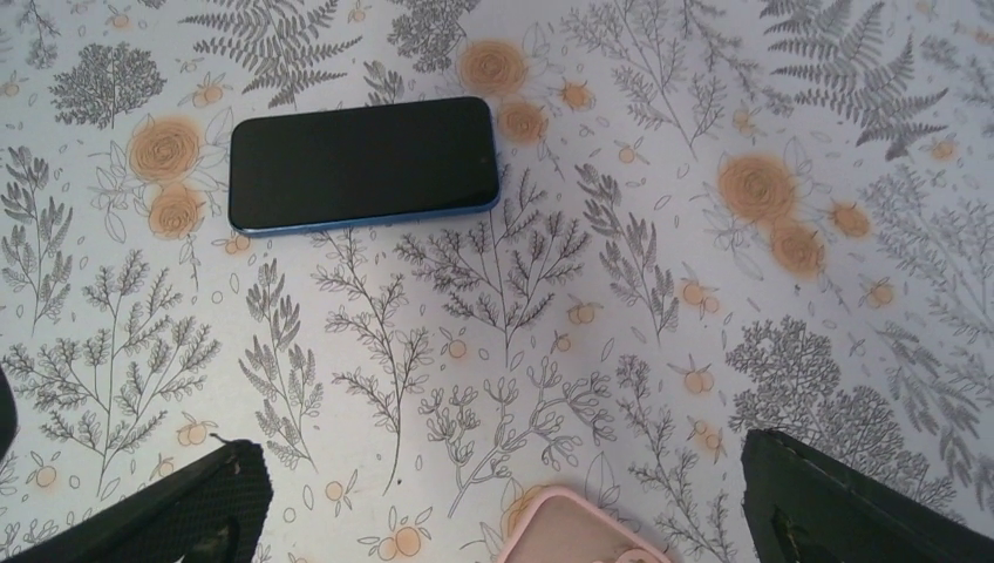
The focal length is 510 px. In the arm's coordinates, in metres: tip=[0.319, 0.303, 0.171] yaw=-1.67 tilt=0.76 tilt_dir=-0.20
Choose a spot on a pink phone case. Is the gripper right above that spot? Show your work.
Pink phone case: at (567, 533)
Going straight down, the gripper lands at: (483, 454)
Error right in the picture: about 0.040 m
Error up in the picture: about -0.035 m
Picture right, in the arm's axes = (cos(yaw), sin(yaw)) = (cos(-1.67), sin(-1.67)) = (-0.099, -0.995)
Picture up, in the arm's axes = (-sin(yaw), cos(yaw)) = (0.995, -0.099)
Move = error right * picture right + error up * picture up = 0.040 * (-0.099, -0.995) + (-0.035) * (0.995, -0.099) = (-0.039, -0.036) m
New position = tip + move = (0.319, 0.303) + (-0.039, -0.036) = (0.280, 0.267) m
Distance to move = sqrt((-0.039)^2 + (-0.036)^2) = 0.053 m
Lined up (within 0.02 m)? 0.053 >= 0.02, so no
